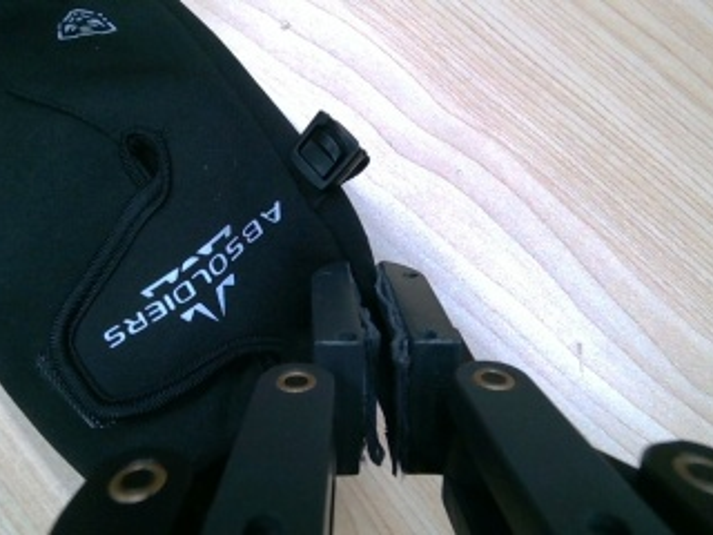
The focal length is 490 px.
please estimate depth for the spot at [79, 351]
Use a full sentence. The image puts the spot at [79, 351] at a depth of 11.4 centimetres.
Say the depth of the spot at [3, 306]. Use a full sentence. The camera is separated from the spot at [3, 306] by 12.6 centimetres.
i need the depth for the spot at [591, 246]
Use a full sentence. The distance from the camera to the spot at [591, 246] is 18.5 centimetres.
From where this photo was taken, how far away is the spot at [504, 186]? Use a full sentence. The estimated depth of the spot at [504, 186] from the camera is 18.7 centimetres.
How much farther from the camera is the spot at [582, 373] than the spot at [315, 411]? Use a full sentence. The range offset of the spot at [582, 373] beyond the spot at [315, 411] is 10.9 centimetres.
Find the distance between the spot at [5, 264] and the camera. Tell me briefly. The spot at [5, 264] is at a depth of 12.8 centimetres.
